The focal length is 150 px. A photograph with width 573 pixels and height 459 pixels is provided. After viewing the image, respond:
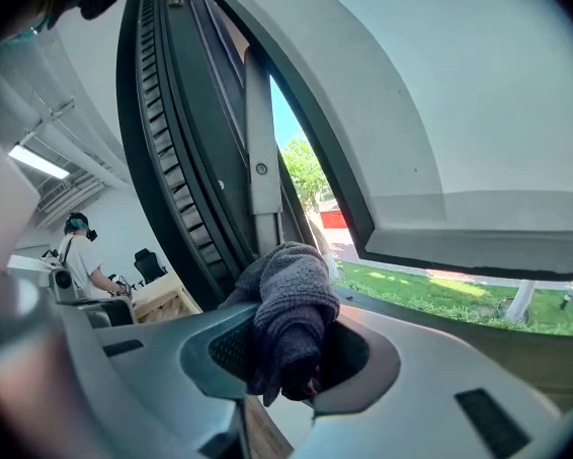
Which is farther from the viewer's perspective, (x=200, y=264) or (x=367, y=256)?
(x=367, y=256)

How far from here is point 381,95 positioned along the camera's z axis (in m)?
0.105

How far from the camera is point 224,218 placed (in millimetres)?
105

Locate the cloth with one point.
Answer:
[297,278]

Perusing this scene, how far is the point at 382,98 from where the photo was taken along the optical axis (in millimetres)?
107

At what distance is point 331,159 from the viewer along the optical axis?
15.1 cm

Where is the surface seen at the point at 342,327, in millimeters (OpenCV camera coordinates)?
(30, 53, 71)

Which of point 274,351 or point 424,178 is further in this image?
point 424,178

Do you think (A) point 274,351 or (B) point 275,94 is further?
(B) point 275,94

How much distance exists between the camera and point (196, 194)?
0.097m

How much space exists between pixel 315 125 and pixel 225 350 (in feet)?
0.638

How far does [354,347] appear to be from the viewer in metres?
0.062

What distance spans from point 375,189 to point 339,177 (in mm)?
54

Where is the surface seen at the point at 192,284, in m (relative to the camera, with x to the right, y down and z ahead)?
(-0.079, 0.046, 0.115)

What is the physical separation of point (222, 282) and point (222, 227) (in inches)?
1.71

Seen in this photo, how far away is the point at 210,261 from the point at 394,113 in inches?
8.36

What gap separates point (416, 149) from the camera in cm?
11.2

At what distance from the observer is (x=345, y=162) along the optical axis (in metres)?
0.161
